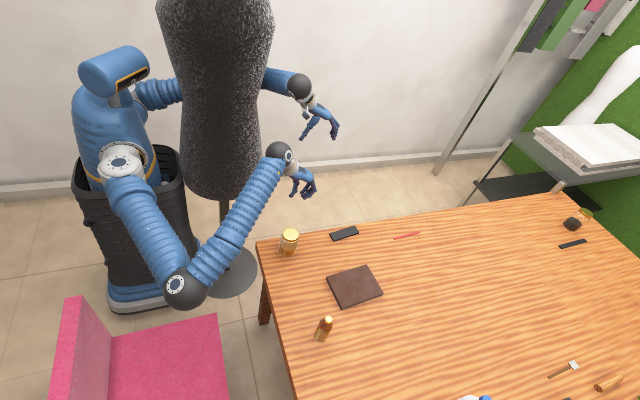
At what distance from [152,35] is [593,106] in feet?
12.147

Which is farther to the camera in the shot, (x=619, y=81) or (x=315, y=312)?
(x=619, y=81)

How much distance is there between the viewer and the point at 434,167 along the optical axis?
11.255 feet

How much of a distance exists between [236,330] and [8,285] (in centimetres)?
135.5

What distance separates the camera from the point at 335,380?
44.87 inches

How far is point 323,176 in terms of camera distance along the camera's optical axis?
307.2 centimetres

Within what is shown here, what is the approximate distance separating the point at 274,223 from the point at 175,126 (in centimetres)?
104.5

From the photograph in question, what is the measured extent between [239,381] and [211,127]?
1399 millimetres

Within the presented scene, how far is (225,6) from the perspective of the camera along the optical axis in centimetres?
89.2

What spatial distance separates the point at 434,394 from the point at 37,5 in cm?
257.4

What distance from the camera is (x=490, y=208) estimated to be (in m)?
2.018

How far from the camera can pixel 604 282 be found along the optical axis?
176.3 centimetres

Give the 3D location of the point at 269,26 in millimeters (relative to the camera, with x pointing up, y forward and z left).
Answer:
(564, 1015, 164)

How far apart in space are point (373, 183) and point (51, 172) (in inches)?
103.84

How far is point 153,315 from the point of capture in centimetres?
188.2

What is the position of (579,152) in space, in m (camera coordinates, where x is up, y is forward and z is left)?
(0.347, 2.281, -1.896)

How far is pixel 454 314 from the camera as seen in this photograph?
142.8cm

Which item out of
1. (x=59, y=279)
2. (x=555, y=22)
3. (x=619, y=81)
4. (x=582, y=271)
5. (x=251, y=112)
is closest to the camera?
(x=251, y=112)

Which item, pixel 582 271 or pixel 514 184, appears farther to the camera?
pixel 514 184

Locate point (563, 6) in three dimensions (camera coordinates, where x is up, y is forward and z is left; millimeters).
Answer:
(1497, 2414, -1883)

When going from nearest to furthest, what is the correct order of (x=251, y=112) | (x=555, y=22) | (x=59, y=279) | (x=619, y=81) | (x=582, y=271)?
(x=251, y=112) < (x=582, y=271) < (x=59, y=279) < (x=555, y=22) < (x=619, y=81)

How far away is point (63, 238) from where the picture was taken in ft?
6.894

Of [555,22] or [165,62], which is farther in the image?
[555,22]
